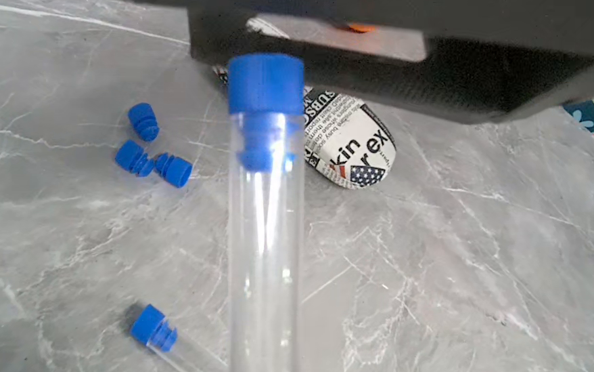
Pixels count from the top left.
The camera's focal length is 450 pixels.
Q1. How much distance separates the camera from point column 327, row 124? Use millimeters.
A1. 307

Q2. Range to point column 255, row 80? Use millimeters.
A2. 85

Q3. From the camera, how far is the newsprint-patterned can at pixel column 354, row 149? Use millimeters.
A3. 304

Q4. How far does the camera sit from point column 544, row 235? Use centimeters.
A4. 38.2

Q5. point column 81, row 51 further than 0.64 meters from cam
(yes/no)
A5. no

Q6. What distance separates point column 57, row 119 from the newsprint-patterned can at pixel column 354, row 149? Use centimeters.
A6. 18.9

